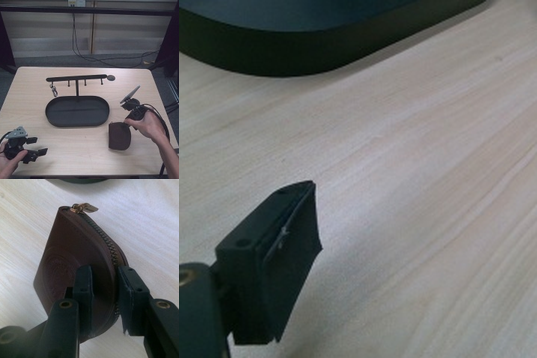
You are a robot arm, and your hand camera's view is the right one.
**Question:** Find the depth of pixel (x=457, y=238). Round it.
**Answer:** ~15 cm

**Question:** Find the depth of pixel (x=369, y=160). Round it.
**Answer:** ~17 cm

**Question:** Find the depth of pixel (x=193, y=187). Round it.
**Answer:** ~15 cm

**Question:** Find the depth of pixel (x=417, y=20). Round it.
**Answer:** ~21 cm

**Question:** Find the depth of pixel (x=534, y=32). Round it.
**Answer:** ~26 cm

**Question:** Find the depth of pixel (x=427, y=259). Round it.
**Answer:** ~15 cm

